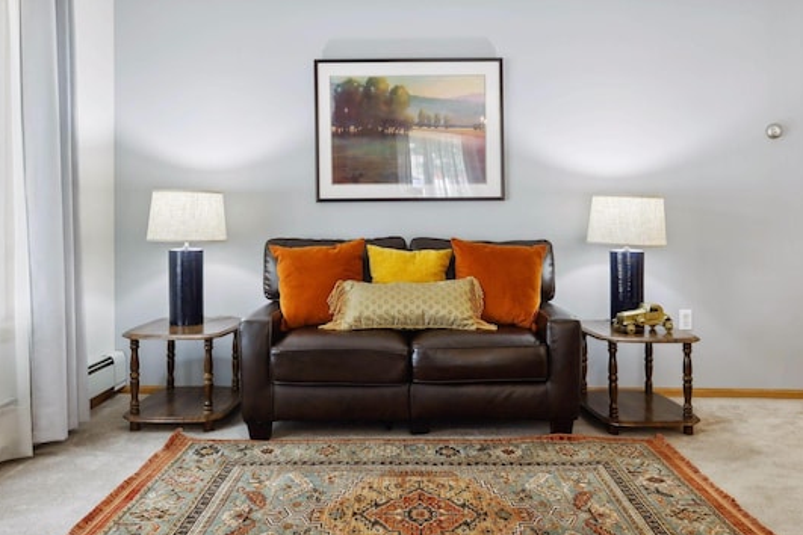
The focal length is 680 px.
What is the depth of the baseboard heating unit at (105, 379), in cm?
375.3
